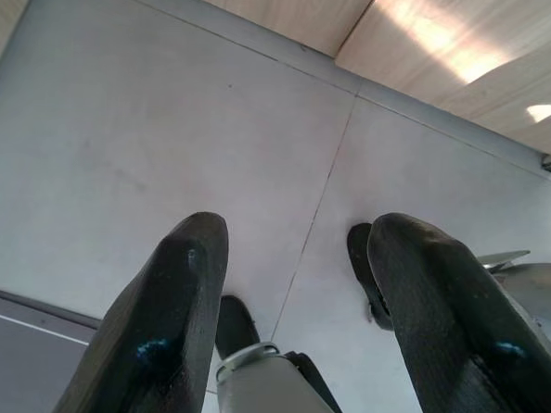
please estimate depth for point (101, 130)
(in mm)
621 mm
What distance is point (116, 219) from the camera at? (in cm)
61.6 cm
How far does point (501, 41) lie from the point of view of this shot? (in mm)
466 mm
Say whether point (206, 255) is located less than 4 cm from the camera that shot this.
no
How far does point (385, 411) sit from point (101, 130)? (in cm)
68.5 cm
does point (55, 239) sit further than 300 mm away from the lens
yes
